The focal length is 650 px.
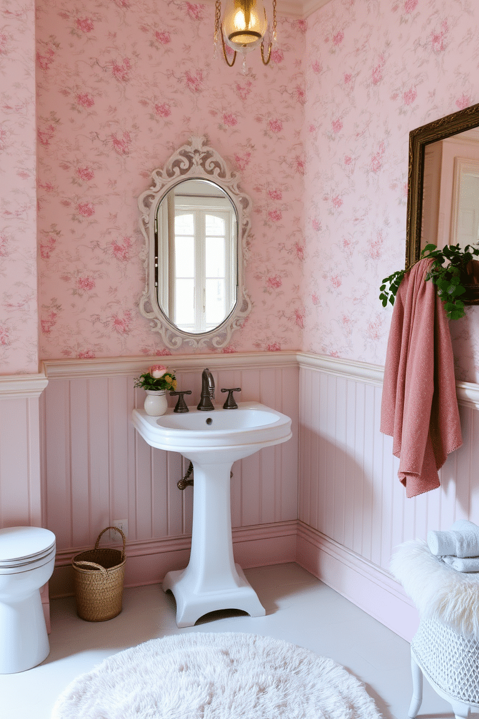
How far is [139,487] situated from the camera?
308 centimetres

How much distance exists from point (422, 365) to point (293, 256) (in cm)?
127

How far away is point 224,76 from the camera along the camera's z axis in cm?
304

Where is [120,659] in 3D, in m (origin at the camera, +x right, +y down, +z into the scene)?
(-0.43, 1.09, 2.39)

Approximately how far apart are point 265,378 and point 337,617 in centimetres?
115

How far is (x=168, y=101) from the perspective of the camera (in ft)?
9.68

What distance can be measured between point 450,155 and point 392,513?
1412 mm

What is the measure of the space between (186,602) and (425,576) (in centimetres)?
122

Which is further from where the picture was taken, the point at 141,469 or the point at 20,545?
the point at 141,469

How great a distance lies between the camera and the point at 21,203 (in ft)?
8.09

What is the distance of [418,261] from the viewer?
238 cm

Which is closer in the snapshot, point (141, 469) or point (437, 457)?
point (437, 457)

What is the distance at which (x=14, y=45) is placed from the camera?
2380mm

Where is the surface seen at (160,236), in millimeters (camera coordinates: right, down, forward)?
(-365, -566, 2971)

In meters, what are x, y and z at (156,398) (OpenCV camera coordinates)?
(-0.37, 0.17, 2.88)

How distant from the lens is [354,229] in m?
2.86

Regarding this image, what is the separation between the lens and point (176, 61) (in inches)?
116

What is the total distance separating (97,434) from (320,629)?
126 cm

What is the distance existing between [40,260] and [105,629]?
1568mm

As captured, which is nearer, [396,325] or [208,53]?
[396,325]

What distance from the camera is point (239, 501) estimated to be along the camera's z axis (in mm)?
3291
